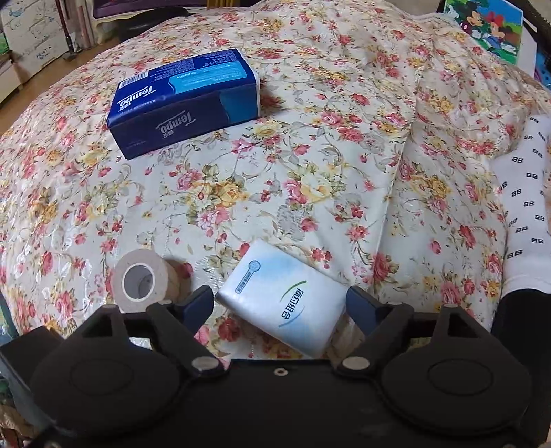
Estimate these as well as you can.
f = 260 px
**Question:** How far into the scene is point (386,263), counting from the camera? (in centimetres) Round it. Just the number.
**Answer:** 18

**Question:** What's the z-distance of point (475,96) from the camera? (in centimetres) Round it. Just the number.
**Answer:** 31

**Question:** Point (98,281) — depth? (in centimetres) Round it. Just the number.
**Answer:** 17

